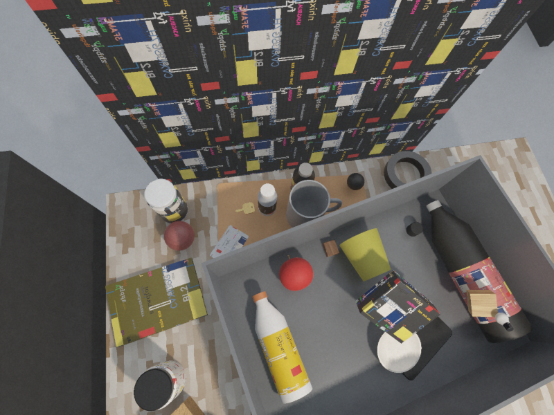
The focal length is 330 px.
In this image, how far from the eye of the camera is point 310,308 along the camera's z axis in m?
0.725

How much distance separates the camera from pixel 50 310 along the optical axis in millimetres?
636

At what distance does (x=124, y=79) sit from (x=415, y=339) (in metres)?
0.905

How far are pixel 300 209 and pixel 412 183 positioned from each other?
261 mm

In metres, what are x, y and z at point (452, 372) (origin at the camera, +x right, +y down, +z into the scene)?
(0.371, 0.349, 0.694)

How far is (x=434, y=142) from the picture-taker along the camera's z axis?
5.818 ft

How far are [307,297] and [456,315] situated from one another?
0.335m

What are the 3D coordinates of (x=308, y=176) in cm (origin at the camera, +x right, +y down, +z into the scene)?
(6.9, -6.9, 71.9)

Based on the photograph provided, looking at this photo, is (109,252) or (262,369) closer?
(262,369)

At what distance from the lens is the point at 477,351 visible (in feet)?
2.328

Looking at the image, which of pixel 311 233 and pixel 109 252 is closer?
pixel 311 233

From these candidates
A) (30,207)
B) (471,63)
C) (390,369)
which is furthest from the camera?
(471,63)

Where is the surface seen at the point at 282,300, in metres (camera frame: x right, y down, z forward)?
(0.012, 0.207, 0.729)

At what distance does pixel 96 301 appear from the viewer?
2.692 feet

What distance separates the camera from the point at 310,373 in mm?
683

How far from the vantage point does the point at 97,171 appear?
5.395 ft

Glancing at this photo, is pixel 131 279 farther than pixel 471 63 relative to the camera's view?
No

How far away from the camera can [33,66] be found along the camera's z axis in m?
1.838

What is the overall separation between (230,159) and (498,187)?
911 millimetres

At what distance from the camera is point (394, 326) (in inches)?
24.63

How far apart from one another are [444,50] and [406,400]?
2.915ft

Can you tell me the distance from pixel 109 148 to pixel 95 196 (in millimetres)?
268

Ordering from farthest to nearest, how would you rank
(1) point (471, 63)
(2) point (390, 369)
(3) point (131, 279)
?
(1) point (471, 63)
(3) point (131, 279)
(2) point (390, 369)
